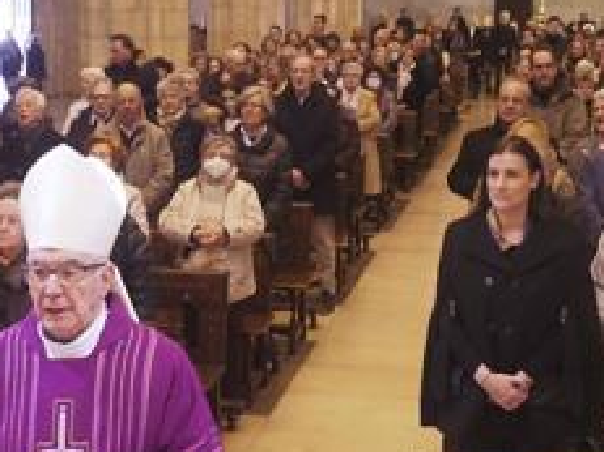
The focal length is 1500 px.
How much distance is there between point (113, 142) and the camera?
7.93 m

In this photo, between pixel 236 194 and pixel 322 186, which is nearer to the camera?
pixel 236 194

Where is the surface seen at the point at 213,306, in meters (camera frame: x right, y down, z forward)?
(-0.43, 0.39, 7.19)

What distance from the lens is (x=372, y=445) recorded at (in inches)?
285

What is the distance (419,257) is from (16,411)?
30.2ft

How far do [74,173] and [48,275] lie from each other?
0.23 metres

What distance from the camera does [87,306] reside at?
306 centimetres

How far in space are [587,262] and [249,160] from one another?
14.2ft

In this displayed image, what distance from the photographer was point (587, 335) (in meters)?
4.86

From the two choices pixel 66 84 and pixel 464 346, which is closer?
pixel 464 346

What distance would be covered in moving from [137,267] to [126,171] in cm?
274

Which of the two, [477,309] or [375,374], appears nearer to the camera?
[477,309]

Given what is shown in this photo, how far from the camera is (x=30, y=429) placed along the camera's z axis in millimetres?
3077

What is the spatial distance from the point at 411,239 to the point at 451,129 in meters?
8.89

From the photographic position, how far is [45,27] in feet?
90.3

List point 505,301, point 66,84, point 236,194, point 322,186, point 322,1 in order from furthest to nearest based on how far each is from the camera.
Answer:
1. point 322,1
2. point 66,84
3. point 322,186
4. point 236,194
5. point 505,301

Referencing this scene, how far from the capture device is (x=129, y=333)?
3131mm

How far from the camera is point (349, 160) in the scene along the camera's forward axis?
11.2 metres

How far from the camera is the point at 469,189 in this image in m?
7.67

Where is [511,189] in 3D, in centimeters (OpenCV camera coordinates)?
(66, -12, 476)

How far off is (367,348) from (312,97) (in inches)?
75.9

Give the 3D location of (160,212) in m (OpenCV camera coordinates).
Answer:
(-0.78, -0.07, 8.23)

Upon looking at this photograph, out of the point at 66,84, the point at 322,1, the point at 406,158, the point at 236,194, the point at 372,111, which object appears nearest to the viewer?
the point at 236,194
